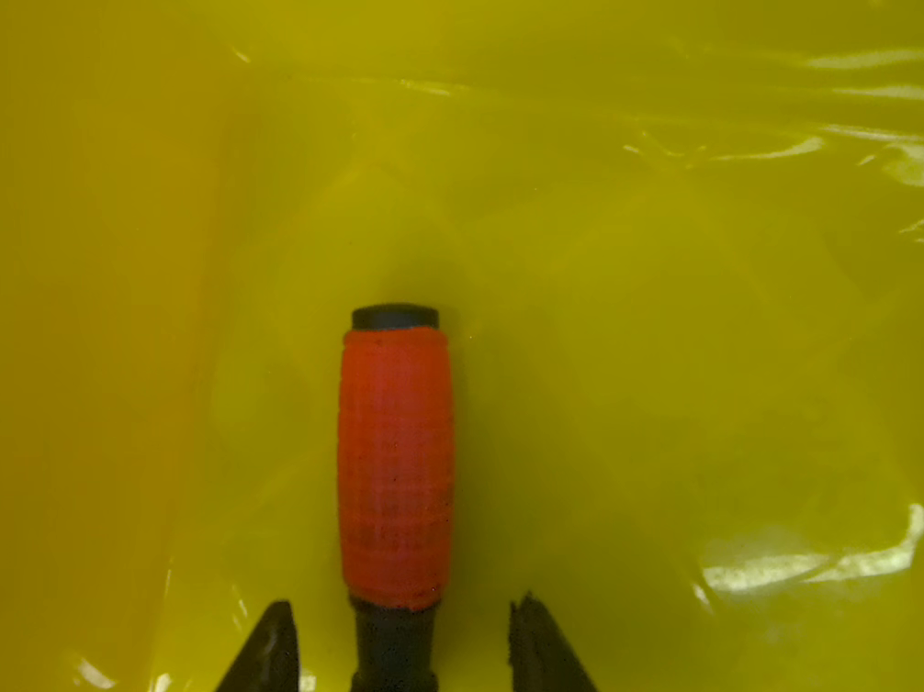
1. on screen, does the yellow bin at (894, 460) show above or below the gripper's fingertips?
Above.
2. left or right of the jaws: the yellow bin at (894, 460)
right
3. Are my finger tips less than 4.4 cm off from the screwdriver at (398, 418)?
Yep.
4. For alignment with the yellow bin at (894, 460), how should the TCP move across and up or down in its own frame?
Right by 7.8 cm, up by 2.0 cm.
